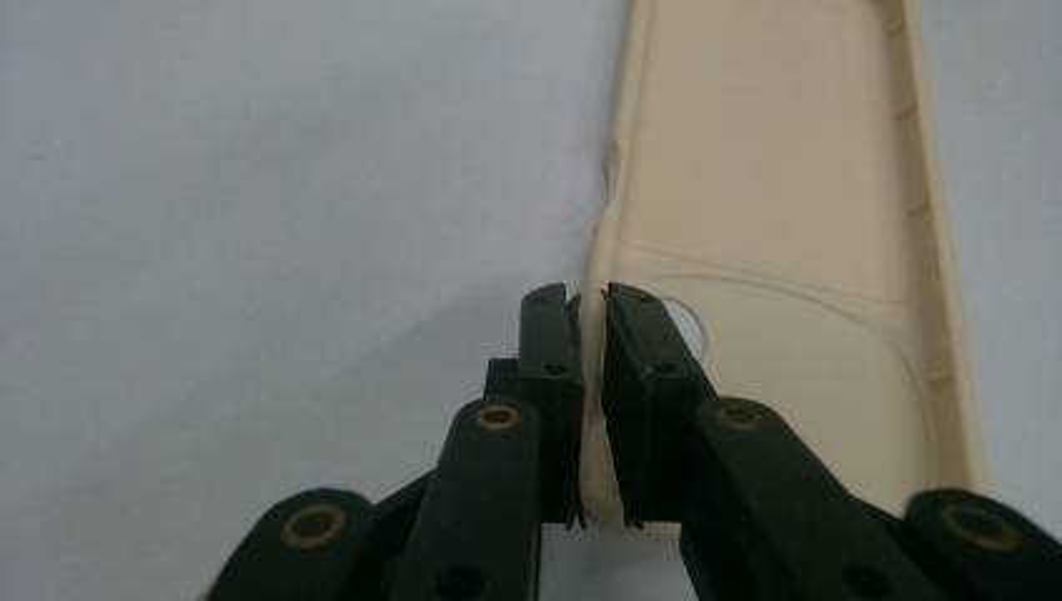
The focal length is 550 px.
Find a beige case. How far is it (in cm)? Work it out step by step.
Location: (772, 224)
Edges: (592, 263), (950, 247)
Size in the image = √((950 − 592)² + (263 − 247)²) = 358 px
Actual size ≈ 7.7 cm
Distance from the camera = focal length × actual size / size in the image = 550 × 7.7 / 358 = 11.8 cm
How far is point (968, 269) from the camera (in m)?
0.135
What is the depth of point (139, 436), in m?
0.097
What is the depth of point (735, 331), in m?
0.107
